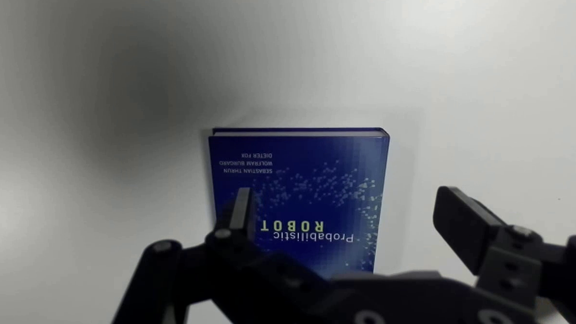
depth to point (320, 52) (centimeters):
37.5
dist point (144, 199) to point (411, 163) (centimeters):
35.9
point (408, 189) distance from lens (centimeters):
43.5
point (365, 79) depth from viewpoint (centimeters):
38.5
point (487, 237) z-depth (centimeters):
12.6
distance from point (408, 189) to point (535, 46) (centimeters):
20.8
